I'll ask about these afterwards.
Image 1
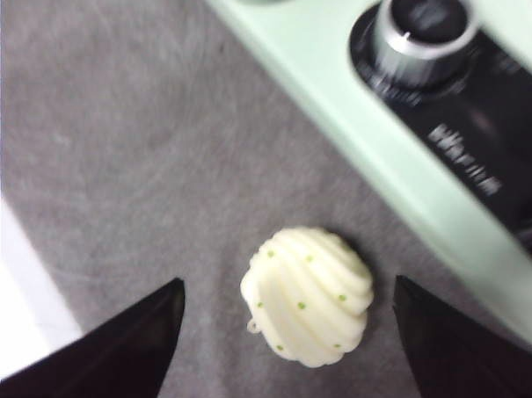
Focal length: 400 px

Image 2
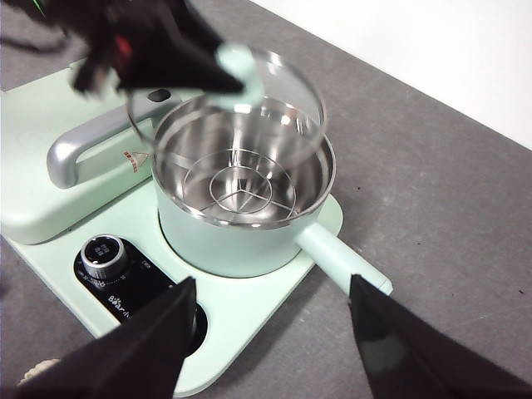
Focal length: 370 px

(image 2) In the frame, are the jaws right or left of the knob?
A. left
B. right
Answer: B.
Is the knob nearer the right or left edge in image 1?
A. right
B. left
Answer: A.
